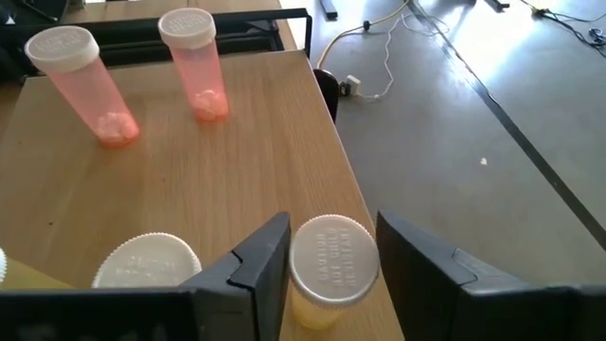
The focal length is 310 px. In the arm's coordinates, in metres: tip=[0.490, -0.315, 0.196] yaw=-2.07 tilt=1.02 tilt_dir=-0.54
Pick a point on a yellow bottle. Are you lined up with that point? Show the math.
Yellow bottle: pixel (333, 263)
Where the gripper would land if it went straight down: (324, 267)
Error right in the picture ≈ -0.005 m, after correcting for the viewing angle (in raw pixels, the point is right of the landing spot)
Error up in the picture ≈ -0.021 m
Picture right, in the arm's axes = (cos(yaw), sin(yaw)) = (cos(-2.07), sin(-2.07)) = (-0.479, -0.878)
Picture up, in the arm's axes = (-sin(yaw), cos(yaw)) = (0.878, -0.479)
Move = error right × picture right + error up × picture up = -0.005 × (-0.479, -0.878) + (-0.021) × (0.878, -0.479) = (-0.016, 0.014) m
Target = tip + move = (0.490, -0.315) + (-0.016, 0.014) = (0.474, -0.301) m
Length of the move = √((-0.016)² + 0.014²) = 0.021 m
Lined up (within 0.02 m)? 0.021 ≥ 0.02, so no
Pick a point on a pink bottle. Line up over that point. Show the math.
Pink bottle: pixel (62, 48)
Where the gripper would land if it went straight down: (324, 267)
Error right in the picture ≈ -0.122 m
Error up in the picture ≈ 0.071 m
Picture right, in the arm's axes = (cos(yaw), sin(yaw)) = (cos(-2.07), sin(-2.07)) = (-0.479, -0.878)
Picture up, in the arm's axes = (-sin(yaw), cos(yaw)) = (0.878, -0.479)
Move = error right × picture right + error up × picture up = -0.122 × (-0.479, -0.878) + 0.071 × (0.878, -0.479) = (0.121, 0.073) m
Target = tip + move = (0.490, -0.315) + (0.121, 0.073) = (0.611, -0.242) m
Length of the move = √(0.121² + 0.073²) = 0.141 m
Lined up before the move (within 0.02 m)? 0.141 ≥ 0.02, so no
